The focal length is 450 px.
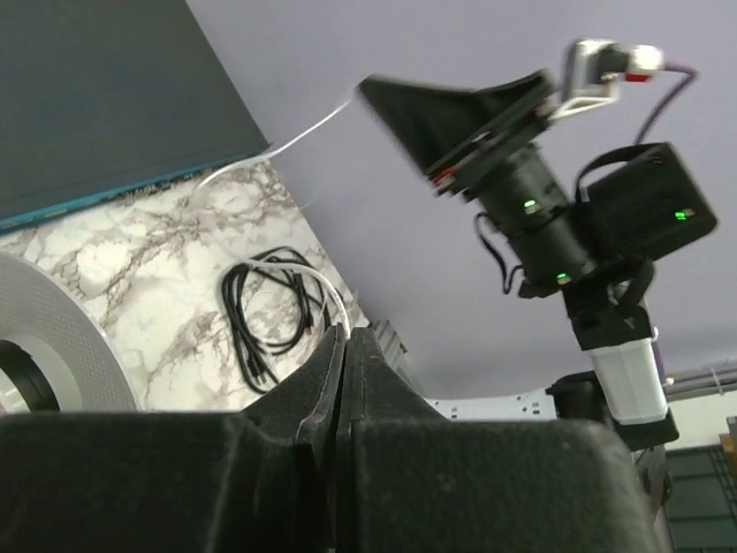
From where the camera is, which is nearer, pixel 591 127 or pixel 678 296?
pixel 591 127

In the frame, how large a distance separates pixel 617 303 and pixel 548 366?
1.828 feet

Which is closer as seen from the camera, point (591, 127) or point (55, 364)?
point (55, 364)

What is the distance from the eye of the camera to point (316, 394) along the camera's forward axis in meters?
0.088

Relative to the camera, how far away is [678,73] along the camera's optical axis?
59.4cm

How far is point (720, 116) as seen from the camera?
60.0 cm

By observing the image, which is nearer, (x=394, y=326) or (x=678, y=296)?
(x=678, y=296)

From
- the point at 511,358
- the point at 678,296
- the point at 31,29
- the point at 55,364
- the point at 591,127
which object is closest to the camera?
the point at 55,364

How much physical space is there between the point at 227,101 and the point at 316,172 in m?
0.198

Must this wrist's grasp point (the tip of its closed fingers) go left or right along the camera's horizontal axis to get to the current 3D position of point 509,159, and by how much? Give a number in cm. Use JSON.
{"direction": "right", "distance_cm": 10.2}

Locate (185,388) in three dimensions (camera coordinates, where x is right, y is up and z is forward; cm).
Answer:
(-22.2, -12.8, 53.6)

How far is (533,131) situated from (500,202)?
0.052 m

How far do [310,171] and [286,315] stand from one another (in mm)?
289

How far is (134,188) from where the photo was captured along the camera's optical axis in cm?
52.2

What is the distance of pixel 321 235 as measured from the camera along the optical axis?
89.9 cm

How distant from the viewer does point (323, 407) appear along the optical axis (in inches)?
3.20

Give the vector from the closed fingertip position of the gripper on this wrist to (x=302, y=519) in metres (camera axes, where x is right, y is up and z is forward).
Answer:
(-0.003, -0.013, -0.089)

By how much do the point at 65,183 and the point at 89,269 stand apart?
0.093m

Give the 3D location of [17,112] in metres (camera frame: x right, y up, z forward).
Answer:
(-0.351, 0.168, 0.443)

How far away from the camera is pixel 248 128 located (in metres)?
0.731

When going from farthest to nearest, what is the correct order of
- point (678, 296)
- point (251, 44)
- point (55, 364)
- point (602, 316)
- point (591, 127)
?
point (251, 44) > point (678, 296) > point (591, 127) > point (602, 316) > point (55, 364)

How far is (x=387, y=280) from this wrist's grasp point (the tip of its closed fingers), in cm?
74.9

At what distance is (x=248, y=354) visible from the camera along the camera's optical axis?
24.66 inches

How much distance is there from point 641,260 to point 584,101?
0.121m

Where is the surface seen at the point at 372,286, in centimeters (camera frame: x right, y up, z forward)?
(0.2, -0.9, 91.6)

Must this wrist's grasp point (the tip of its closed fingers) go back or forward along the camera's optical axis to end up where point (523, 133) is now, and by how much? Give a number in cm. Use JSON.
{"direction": "forward", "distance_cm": 14.9}

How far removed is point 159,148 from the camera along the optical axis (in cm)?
57.1
